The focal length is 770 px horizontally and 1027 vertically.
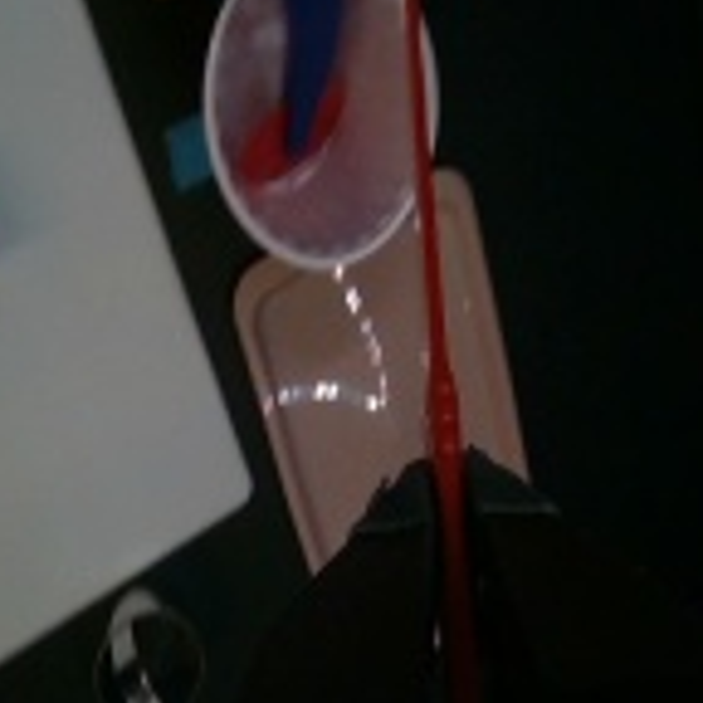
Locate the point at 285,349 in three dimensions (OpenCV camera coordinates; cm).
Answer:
(-3.8, -0.1, 45.2)

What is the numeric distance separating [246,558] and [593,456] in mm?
252

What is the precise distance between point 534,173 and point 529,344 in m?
0.084

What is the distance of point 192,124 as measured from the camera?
0.420m

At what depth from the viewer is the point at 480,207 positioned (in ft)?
1.576

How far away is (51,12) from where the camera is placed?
39.0 cm

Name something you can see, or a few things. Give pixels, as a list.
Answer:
- red cup [319, 104]
- red knife [451, 417]

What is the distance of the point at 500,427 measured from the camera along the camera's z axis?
505 mm

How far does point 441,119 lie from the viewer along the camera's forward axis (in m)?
0.463

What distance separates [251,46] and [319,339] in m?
0.144

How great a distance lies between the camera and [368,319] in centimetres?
46.4

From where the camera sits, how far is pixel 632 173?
0.513 metres

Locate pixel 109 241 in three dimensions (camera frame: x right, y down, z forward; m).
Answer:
(-0.126, -0.043, 0.414)

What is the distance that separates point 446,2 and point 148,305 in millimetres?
215

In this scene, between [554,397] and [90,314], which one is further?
[554,397]

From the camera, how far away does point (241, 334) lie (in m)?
0.442

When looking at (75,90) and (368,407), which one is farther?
(368,407)

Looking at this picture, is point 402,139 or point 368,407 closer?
point 402,139
